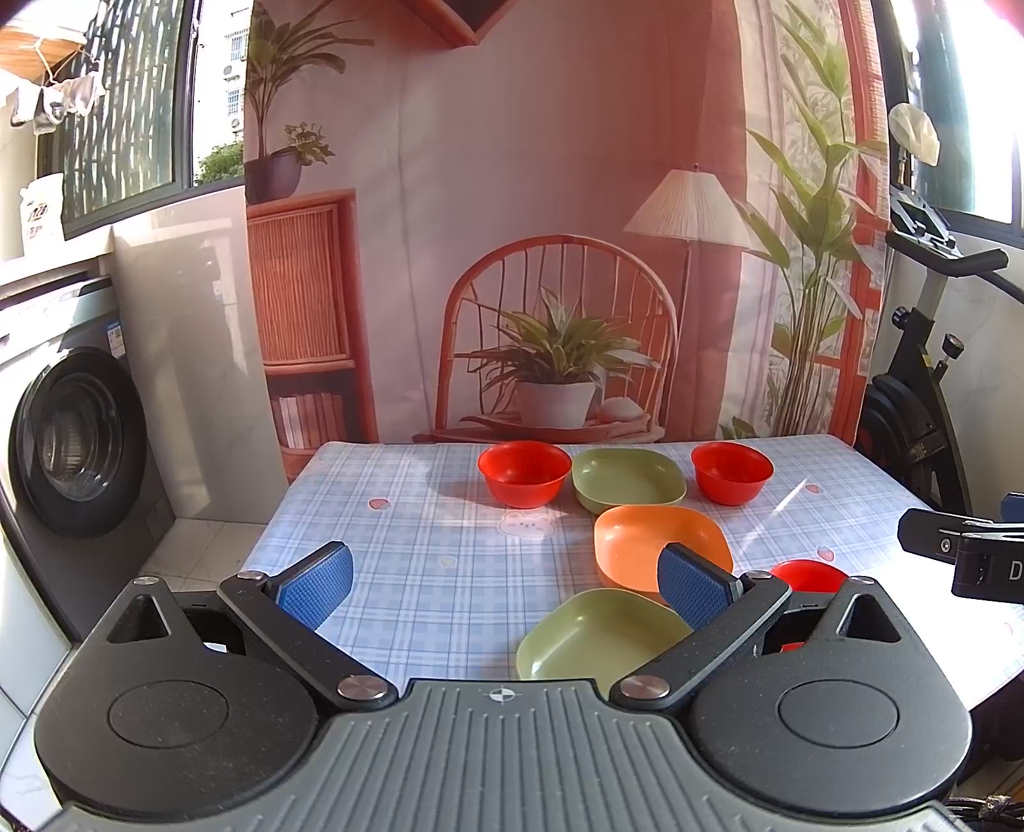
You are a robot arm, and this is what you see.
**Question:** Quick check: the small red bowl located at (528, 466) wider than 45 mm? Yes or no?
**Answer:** Yes

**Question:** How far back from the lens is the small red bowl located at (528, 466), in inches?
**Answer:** About 24.9 in

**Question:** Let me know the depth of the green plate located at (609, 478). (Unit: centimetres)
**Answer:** About 63.3 cm

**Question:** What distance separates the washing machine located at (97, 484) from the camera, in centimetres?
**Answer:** About 92.4 cm

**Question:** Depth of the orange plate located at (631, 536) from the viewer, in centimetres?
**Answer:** About 52.1 cm

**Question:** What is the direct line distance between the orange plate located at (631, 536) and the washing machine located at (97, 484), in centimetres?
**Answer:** About 128.1 cm

